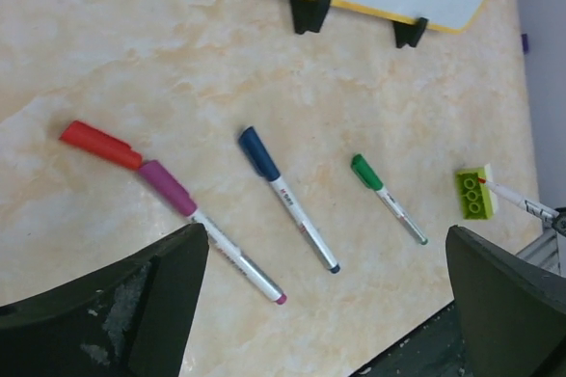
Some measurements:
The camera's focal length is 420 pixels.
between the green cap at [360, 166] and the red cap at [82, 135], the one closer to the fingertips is the red cap.
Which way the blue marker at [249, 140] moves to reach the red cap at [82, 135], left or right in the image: left.
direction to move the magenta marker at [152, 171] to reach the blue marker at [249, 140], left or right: right
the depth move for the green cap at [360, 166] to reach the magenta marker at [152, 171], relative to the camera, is closer
